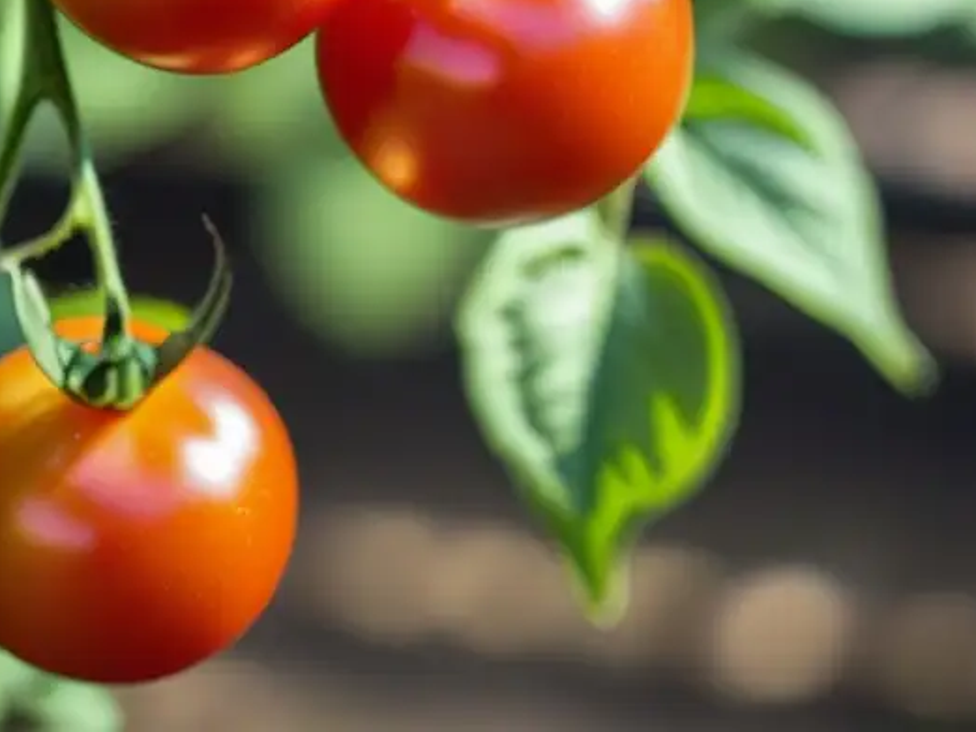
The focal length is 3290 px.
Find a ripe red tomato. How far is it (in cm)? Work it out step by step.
Position in the image: (510, 57)
Opposite edges: (328, 109), (690, 6)
Apparent size = √((690 - 328)² + (109 - 6)²) = 376 px
True size ≈ 6.4 cm
Depth = focal length · true size / apparent size = 3290 · 6.4 / 376 = 56.0 cm
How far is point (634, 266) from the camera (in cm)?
69.3
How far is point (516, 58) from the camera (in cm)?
54.9
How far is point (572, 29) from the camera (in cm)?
55.0
